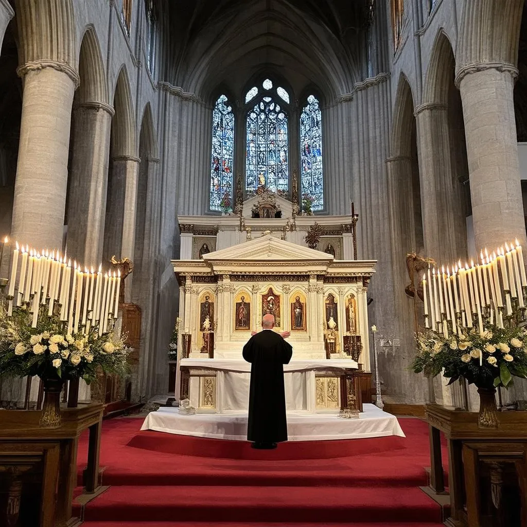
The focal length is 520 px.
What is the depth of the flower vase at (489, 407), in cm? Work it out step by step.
Edges: (487, 387), (488, 427)
True span ≈ 37.7 cm
Span in pixels = √((488 - 487)² + (427 - 387)²) = 40 px
Distance from the camera = focal length · true span / span in pixels = 520 · 37.7 / 40 = 490.1 cm
